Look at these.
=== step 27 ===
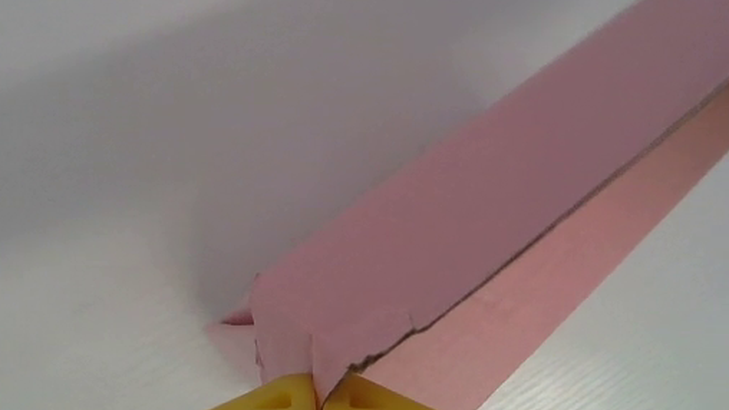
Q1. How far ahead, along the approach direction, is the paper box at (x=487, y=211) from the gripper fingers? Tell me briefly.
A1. 25 mm from the fingertips.

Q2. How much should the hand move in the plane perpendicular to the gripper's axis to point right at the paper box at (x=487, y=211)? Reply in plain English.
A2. 34 mm to the right and 23 mm up, then it's aligned.

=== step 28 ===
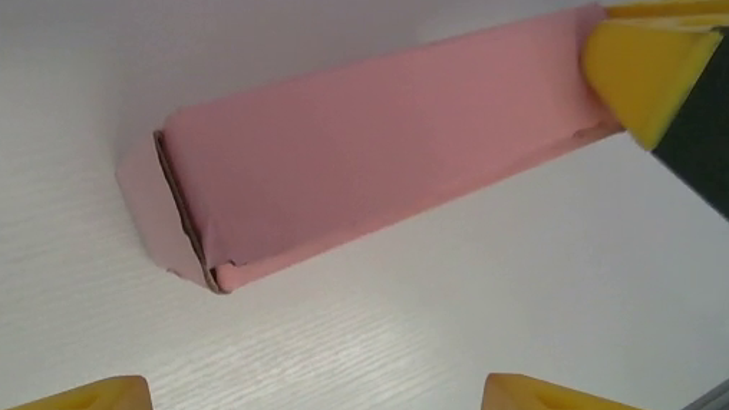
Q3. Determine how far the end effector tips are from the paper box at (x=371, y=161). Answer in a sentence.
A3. It's 69 mm.

